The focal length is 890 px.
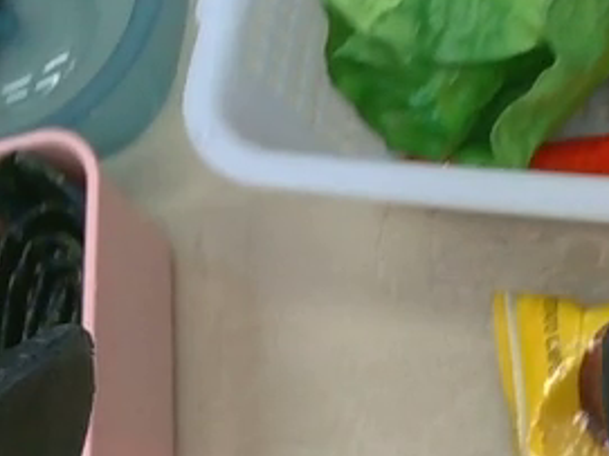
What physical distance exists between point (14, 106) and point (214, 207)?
142mm

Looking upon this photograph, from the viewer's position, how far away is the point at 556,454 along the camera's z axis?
12.10 inches

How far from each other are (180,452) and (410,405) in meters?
0.100

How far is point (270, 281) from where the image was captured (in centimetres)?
39.2

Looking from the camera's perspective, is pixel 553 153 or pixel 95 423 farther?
pixel 553 153

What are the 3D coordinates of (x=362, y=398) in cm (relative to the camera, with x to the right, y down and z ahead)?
(2.4, 6.9, 35.9)

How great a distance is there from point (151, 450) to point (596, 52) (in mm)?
220

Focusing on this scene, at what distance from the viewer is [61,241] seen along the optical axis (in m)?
0.357

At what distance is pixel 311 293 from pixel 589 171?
129 millimetres

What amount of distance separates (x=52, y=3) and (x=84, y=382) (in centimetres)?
40.1

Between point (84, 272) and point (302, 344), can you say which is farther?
point (302, 344)

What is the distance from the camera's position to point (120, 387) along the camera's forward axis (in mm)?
327

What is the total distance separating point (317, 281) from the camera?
0.384 meters

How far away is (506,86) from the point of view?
31.2 cm

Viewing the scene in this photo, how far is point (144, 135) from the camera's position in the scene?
0.443m

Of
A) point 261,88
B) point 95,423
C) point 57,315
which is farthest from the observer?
point 57,315

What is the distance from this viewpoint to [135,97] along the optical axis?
389 mm

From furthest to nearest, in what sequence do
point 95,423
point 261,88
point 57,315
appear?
1. point 57,315
2. point 261,88
3. point 95,423

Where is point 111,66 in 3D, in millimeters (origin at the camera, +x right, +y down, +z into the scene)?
(-79, -66, 367)

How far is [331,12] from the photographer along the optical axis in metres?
0.345

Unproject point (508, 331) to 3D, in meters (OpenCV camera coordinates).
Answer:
(0.077, 0.039, 0.328)

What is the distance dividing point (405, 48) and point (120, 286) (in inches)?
5.52
